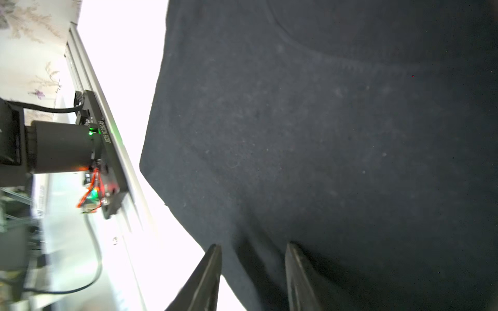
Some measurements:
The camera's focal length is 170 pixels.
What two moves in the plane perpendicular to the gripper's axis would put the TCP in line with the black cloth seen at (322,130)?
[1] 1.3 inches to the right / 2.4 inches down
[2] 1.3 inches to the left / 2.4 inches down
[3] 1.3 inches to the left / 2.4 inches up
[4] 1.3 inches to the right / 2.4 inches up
4

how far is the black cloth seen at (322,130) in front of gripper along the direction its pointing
0.7 inches

